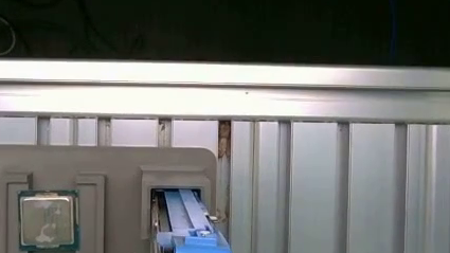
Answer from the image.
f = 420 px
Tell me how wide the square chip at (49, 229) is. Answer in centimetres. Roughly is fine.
3cm
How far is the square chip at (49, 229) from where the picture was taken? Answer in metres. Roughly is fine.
0.25m
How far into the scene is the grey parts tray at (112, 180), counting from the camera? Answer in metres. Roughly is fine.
0.27m
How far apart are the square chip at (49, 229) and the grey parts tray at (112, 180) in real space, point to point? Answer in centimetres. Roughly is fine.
5cm
